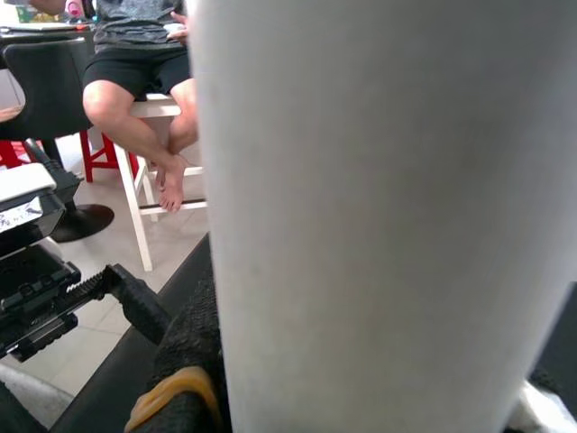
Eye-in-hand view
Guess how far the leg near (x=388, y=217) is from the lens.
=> 1.8 inches
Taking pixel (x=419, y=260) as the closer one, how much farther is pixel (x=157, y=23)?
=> 47.0 inches
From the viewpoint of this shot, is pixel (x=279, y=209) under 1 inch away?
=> no
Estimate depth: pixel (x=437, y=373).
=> 2.1 inches
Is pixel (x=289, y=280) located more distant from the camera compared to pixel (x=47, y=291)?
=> no
